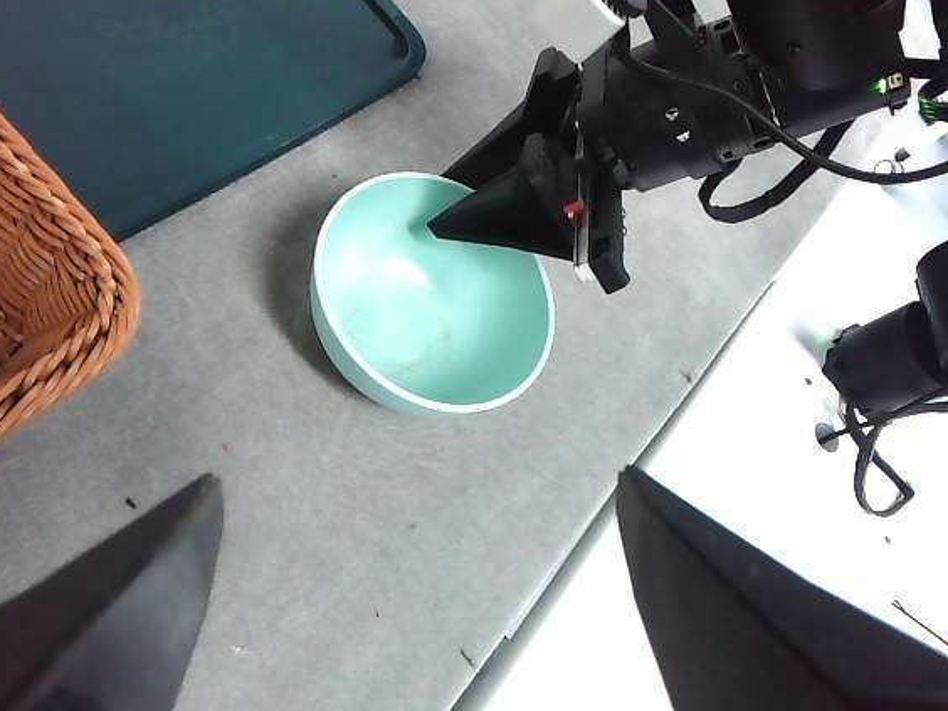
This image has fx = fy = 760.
Prompt: gripper to the basket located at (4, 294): go left or go right?
Response: left

Prompt: From the tips of the fingers, how far is it to the bowl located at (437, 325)? Answer in centimeters. Digits only.
Response: 27.5

Prompt: How far forward is the basket, measured from the fingertips along where the gripper points? Answer in centimeters. Digits only.
Response: 18.0

